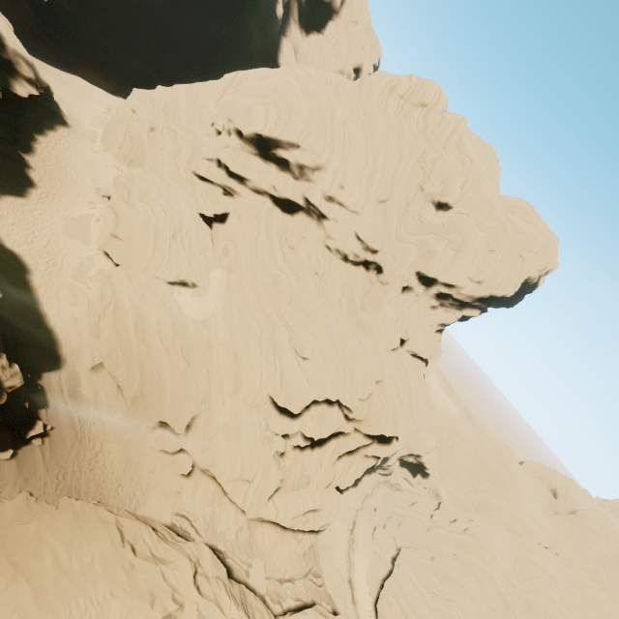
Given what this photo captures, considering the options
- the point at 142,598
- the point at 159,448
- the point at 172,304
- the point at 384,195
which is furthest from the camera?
the point at 384,195

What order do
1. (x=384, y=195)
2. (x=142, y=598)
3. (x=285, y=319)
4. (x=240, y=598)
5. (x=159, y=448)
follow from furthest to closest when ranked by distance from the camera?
(x=384, y=195) → (x=285, y=319) → (x=159, y=448) → (x=240, y=598) → (x=142, y=598)

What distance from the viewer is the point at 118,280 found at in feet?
82.7

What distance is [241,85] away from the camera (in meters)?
36.0

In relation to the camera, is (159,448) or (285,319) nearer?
(159,448)

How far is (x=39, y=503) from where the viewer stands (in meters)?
16.8

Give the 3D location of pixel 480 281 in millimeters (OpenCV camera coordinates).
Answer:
(19460, -3142, 35281)

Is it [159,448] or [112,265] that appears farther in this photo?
[112,265]

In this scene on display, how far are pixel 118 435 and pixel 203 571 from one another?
1052 centimetres

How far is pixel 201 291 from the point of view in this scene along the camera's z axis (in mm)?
28688

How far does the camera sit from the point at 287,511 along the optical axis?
2950cm

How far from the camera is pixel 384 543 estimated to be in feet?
141

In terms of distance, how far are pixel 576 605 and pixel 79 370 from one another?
288ft

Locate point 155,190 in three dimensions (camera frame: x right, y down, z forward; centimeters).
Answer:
(-1505, -1166, 3020)

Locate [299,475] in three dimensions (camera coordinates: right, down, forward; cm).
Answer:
(-103, 1687, 3148)

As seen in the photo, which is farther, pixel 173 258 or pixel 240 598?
pixel 173 258

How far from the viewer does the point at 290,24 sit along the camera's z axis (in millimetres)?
75188

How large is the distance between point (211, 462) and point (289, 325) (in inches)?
538

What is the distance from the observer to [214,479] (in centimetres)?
2622

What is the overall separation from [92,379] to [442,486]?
77.1 m

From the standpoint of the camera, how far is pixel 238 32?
6059 cm

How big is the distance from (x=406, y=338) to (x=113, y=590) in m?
31.9

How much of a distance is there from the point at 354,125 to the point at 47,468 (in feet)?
131
